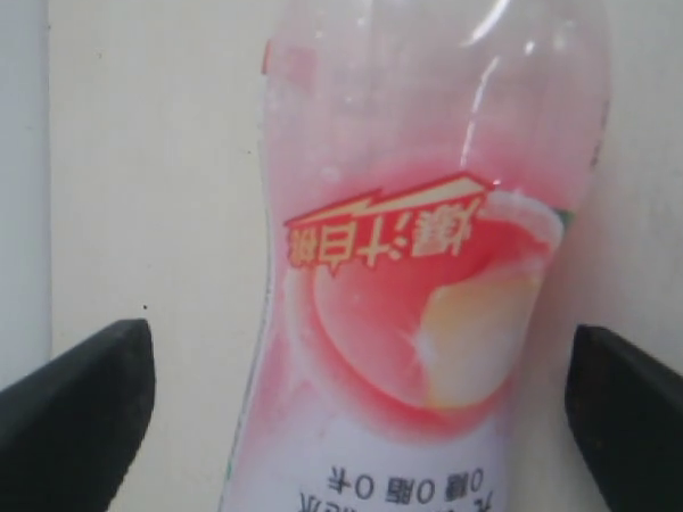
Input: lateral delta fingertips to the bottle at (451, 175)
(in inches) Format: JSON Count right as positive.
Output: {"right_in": 0.5}
